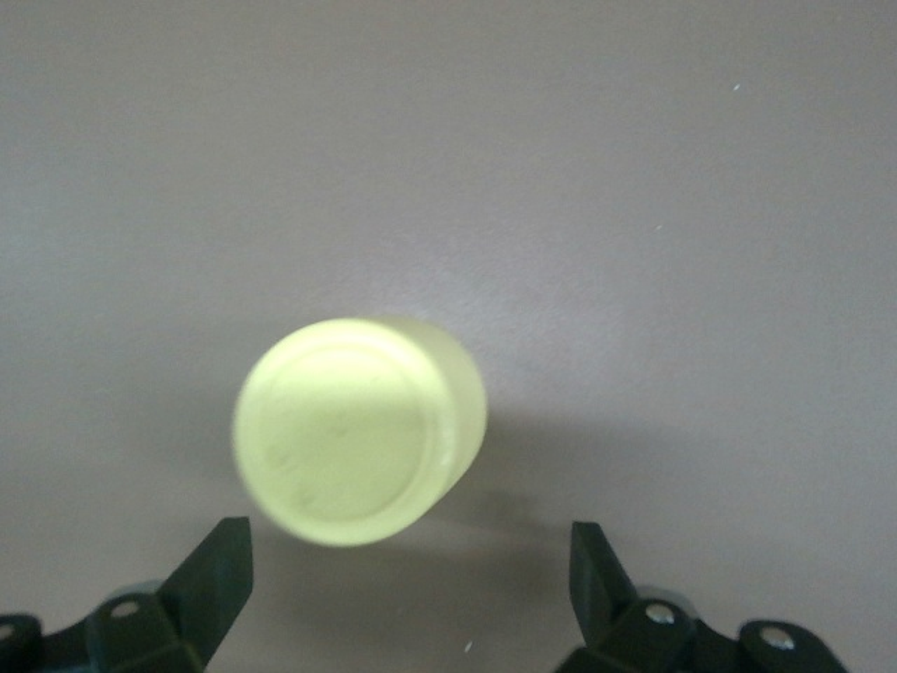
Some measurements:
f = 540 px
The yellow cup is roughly 5.5 centimeters across.
